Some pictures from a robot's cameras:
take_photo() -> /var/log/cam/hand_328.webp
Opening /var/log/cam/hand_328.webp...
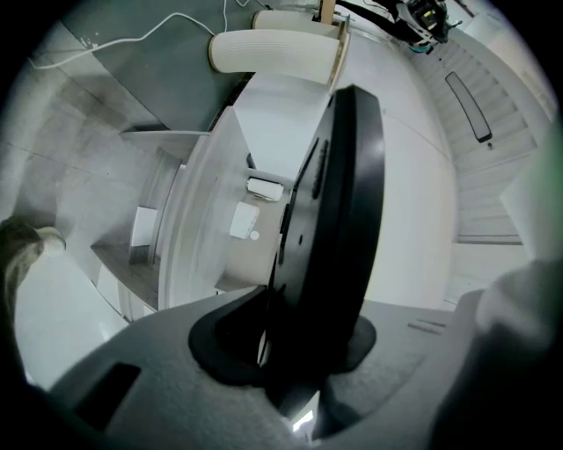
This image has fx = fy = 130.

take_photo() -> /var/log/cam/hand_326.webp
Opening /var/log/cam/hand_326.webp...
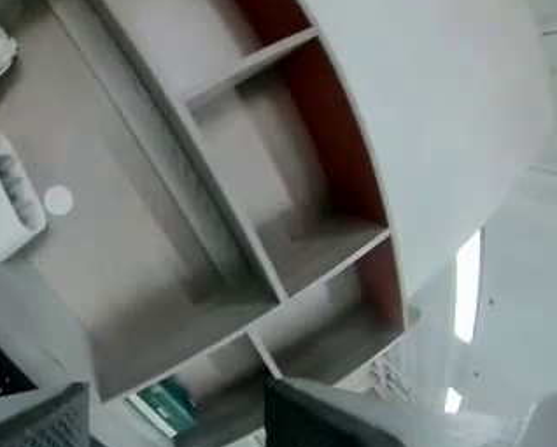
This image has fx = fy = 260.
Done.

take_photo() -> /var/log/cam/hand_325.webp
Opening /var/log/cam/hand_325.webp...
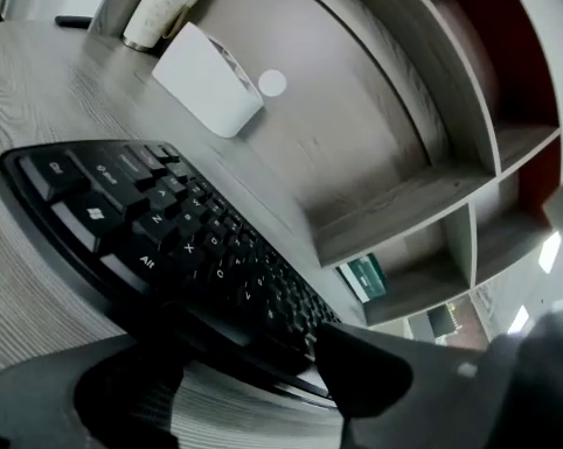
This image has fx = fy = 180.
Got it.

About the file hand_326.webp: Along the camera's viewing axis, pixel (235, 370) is 542 mm out.
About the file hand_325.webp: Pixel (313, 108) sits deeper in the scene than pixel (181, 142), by 119 mm.
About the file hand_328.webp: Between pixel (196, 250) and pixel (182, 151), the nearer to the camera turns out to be pixel (196, 250).
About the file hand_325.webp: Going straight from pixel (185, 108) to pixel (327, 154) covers 259 mm.
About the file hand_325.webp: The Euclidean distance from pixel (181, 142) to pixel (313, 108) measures 239 mm.
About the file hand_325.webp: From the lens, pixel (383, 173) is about 335 mm away.
